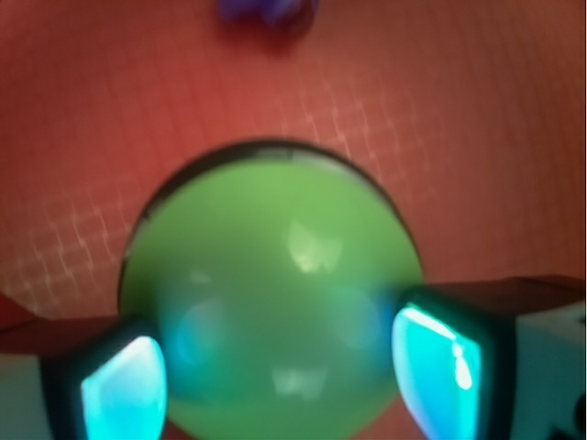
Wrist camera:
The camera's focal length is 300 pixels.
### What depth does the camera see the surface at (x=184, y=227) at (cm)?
6.3 centimetres

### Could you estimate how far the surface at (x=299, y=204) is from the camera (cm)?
6.2 centimetres

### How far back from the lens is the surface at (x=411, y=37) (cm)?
9.3 centimetres

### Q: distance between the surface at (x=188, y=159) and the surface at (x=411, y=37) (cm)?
8.1 centimetres

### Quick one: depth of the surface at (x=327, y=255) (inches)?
2.5 inches

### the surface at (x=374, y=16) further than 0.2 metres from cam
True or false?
false

